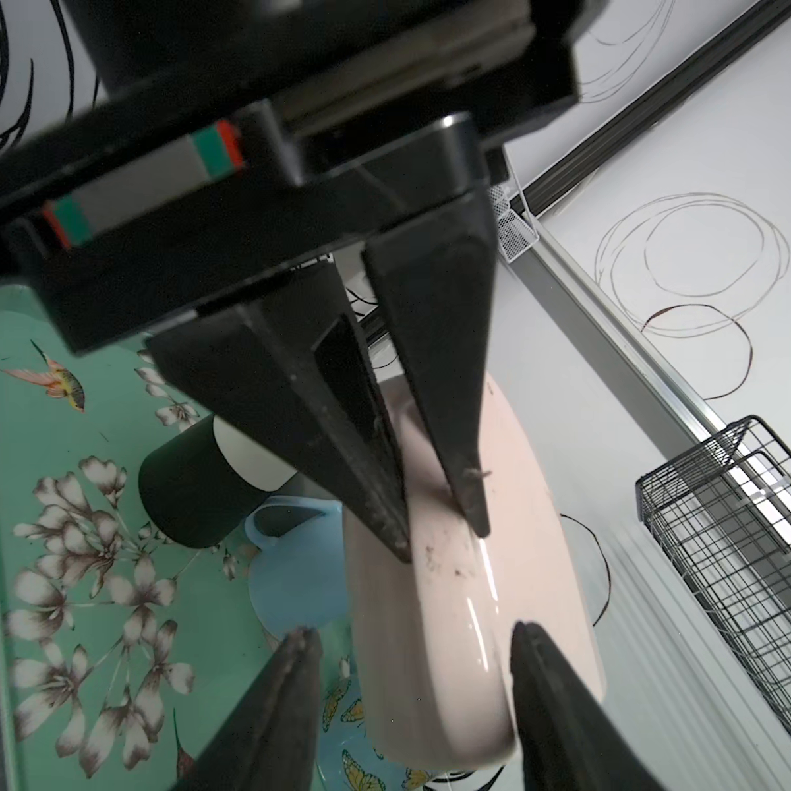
From the viewpoint of someone looking back toward the camera, is the green flowered tray at (134, 649) on their right or left?
1. right
2. left
1
On which side of the light blue mug at (296, 567), right or left as the camera sees it, should a brace go so it doesn't tip when the gripper pulls it sideways?
1. left
2. right
2
If the gripper must move toward the light blue mug at (296, 567), should it shift left or right in this view?
1. right
2. left
2
